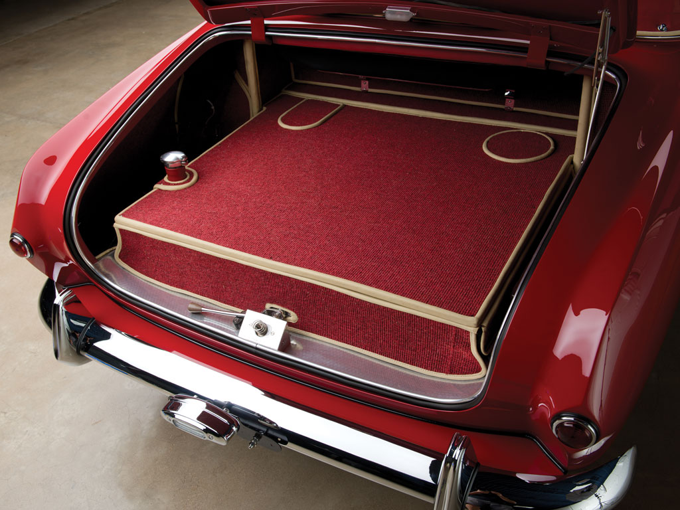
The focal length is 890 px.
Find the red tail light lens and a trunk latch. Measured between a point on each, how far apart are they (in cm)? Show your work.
Red tail light lens: at (574, 431), depth ≈ 139.2 cm
Trunk latch: at (258, 324), depth ≈ 165.3 cm
Difference in the image plane ≈ 53.7 cm
Depth difference = 165.3 − 139.2 = 26.1 cm
Distance = √(difference in the image plane² + depth difference²) = √(53.7² + 26.1²) = 59.7 cm
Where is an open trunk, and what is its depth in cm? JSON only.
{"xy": [342, 203], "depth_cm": 184.4}
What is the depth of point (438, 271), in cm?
162.0
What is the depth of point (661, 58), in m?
1.76
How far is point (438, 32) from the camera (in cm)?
188.2
